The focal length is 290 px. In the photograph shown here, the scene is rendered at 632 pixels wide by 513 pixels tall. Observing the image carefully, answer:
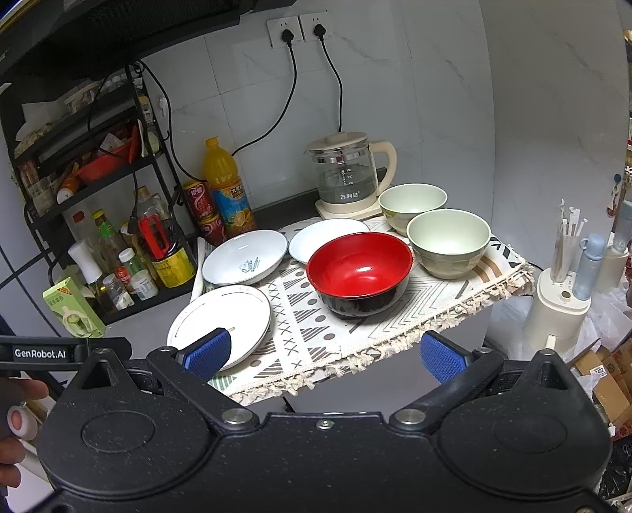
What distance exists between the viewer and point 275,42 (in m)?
0.60

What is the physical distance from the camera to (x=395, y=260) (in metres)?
0.49

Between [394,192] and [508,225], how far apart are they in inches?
31.36

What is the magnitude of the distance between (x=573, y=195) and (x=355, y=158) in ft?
2.64

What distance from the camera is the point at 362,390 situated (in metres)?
0.52

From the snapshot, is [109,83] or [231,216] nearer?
[109,83]

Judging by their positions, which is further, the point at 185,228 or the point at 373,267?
the point at 185,228

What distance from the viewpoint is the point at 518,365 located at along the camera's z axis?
0.08 meters

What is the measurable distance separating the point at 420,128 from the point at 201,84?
2.266ft

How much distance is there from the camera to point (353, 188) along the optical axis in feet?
2.25

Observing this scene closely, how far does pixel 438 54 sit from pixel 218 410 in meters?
1.09

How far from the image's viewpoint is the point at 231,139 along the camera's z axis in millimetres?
709

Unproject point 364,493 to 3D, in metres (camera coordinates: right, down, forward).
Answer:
(0.006, 0.038, 0.037)

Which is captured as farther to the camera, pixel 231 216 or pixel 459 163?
pixel 459 163

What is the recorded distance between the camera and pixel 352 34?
0.65m

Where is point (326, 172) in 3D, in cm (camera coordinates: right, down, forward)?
(0.4, -21.1, 68.2)

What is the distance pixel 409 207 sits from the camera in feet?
2.24

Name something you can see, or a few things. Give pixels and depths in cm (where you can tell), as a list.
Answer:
- smaller white plate (326, 235)
- red-and-black bowl (358, 272): 52.7 cm
- white flower plate (220, 325)
- white appliance (561, 312): 65.1 cm
